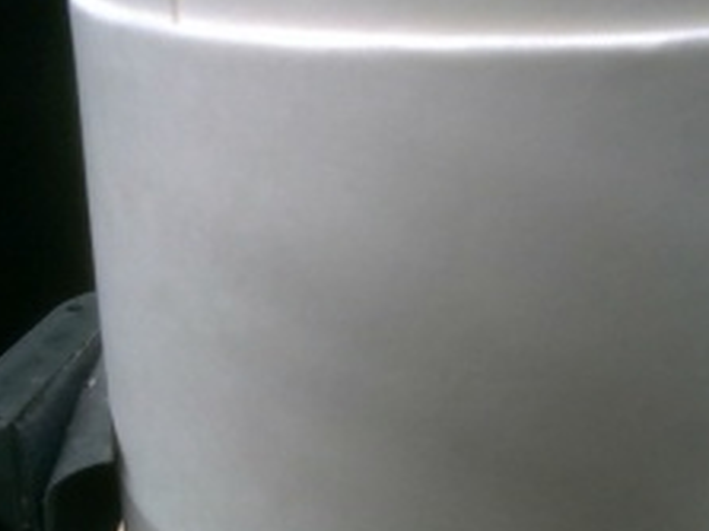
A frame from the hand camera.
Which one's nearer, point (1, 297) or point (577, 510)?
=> Point (577, 510)
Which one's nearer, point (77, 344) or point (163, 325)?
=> Point (163, 325)
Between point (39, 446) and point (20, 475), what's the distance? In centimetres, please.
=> Approximately 0.3 cm
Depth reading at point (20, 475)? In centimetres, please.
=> Approximately 6.4 cm
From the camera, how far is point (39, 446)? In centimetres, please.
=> Approximately 6.6 cm
